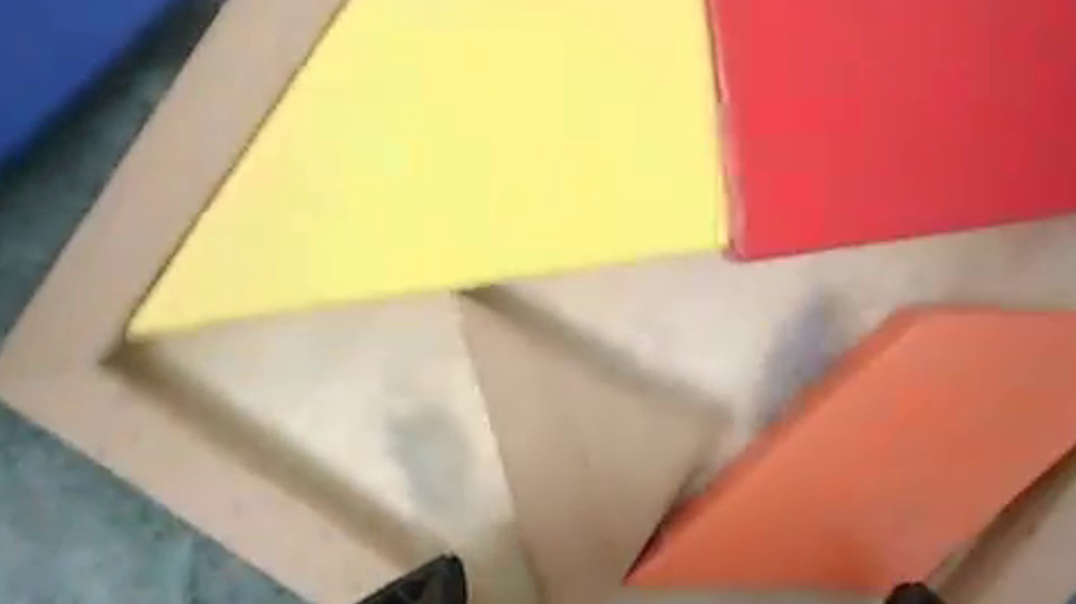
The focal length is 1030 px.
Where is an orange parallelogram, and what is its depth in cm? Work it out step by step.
Location: (894, 454)
Edges: (835, 365), (984, 532)
Apparent size = √((984 − 835)² + (532 − 365)²) = 224 px
True size ≈ 3.0 cm
Distance from the camera = focal length × true size ÷ apparent size = 1030 × 3.0 ÷ 224 = 13.8 cm
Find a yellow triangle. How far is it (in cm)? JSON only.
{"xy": [482, 137], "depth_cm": 11.7}
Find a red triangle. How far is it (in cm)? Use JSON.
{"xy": [917, 42], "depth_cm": 11.7}
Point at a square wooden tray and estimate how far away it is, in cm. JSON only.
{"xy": [254, 486], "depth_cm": 12.5}
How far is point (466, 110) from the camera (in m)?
0.12
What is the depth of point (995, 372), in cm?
12.4
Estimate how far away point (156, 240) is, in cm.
11.9
